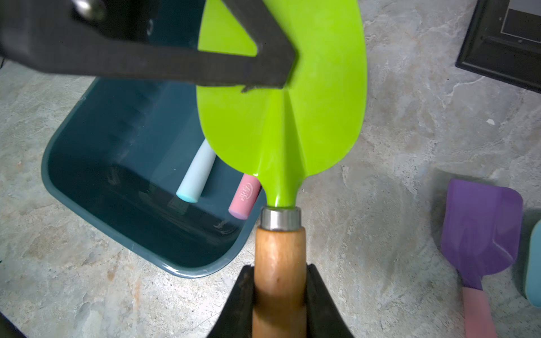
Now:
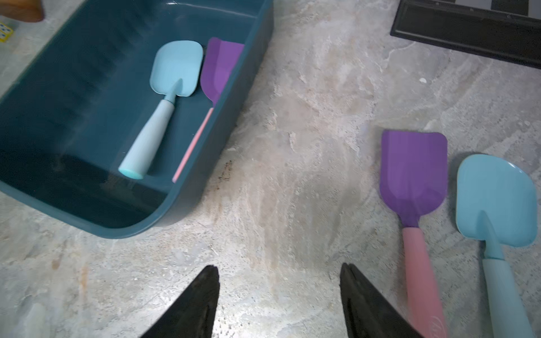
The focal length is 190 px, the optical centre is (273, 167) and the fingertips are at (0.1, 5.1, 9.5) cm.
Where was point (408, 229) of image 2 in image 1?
[471, 290]
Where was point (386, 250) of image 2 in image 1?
[442, 306]
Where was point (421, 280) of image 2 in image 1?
out of view
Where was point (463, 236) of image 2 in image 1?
[529, 303]
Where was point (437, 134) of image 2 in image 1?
[510, 190]
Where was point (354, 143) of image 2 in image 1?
[411, 185]
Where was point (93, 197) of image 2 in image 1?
[149, 216]
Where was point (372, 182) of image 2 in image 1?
[430, 231]
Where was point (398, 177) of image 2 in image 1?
[461, 231]
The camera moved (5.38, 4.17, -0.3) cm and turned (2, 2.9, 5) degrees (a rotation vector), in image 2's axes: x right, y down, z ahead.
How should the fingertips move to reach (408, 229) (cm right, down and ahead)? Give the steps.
In image 1: (471, 290)
Lens distortion: small
With the camera's turn undone = (471, 290) rotated by (-2, -2.9, -5) degrees = (465, 276)
Disparity in x = 465 − 408 = 57 px
Pixels from centre = 465 − 273 = 192 px
Depth = (focal length × move right − pixels from centre × move ahead) ÷ disparity = (190 × 5.38 − 192 × (-0.3)) ÷ 57 = (1022.2 − (-57.6)) ÷ 57 = 1079.8 ÷ 57 = 18.9 cm
Right of the camera ≈ 13.4 cm
Down from the camera ≈ 5.7 cm
Offset = (right, down, depth) − fingertips = (13.4, 5.7, 18.9) − (0.1, 5.1, 9.5) = (13.3, 0.6, 9.4) cm
Between the fingers? no
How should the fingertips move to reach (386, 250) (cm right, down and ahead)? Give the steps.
In image 1: (442, 306)
Lens distortion: small
With the camera's turn undone = (442, 306) rotated by (-2, -2.9, -5) degrees = (441, 295)
Disparity in x = 441 − 386 = 55 px
Pixels from centre = 441 − 273 = 168 px
Depth = (focal length × move right − pixels from centre × move ahead) ÷ disparity = (190 × 5.38 − 168 × (-0.3)) ÷ 55 = (1022.2 − (-50.4)) ÷ 55 = 1072.6 ÷ 55 = 19.5 cm
Right of the camera ≈ 11.5 cm
Down from the camera ≈ 7.9 cm
Offset = (right, down, depth) − fingertips = (11.5, 7.9, 19.5) − (0.1, 5.1, 9.5) = (11.4, 2.8, 10.0) cm
Between the fingers? no
